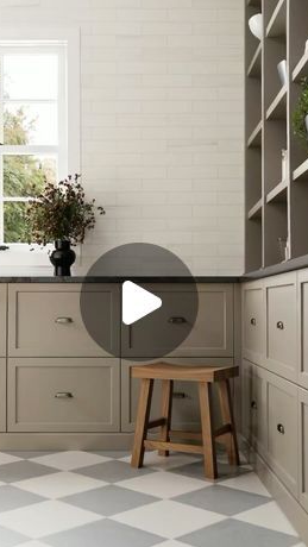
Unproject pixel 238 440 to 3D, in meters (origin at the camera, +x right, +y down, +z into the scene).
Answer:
(0.46, 0.90, 3.64)

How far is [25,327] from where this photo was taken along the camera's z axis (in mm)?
3637

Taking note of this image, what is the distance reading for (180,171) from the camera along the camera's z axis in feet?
14.0

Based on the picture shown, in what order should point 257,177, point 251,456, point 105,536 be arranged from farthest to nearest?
point 257,177, point 251,456, point 105,536

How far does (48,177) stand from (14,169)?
0.22 meters

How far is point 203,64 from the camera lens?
14.1 ft

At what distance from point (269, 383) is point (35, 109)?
2.51 meters

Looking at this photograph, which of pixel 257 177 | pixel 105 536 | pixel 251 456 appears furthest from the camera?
pixel 257 177

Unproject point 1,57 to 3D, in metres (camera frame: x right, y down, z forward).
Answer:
(-0.98, -1.39, 4.40)

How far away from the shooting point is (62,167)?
14.2 feet

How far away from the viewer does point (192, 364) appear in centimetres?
363

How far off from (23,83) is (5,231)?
3.16ft

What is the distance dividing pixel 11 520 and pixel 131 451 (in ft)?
4.12

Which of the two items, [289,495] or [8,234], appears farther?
[8,234]

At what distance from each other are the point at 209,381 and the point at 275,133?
140cm

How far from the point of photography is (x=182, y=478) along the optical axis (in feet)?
9.84

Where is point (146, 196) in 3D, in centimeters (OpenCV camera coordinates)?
(-5, -48, 427)

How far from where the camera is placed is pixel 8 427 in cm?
360

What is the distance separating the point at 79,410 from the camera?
3.62 meters

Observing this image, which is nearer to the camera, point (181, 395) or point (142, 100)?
point (181, 395)

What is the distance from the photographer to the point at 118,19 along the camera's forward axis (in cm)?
430

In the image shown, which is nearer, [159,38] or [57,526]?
[57,526]

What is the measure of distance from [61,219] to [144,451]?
4.87 feet
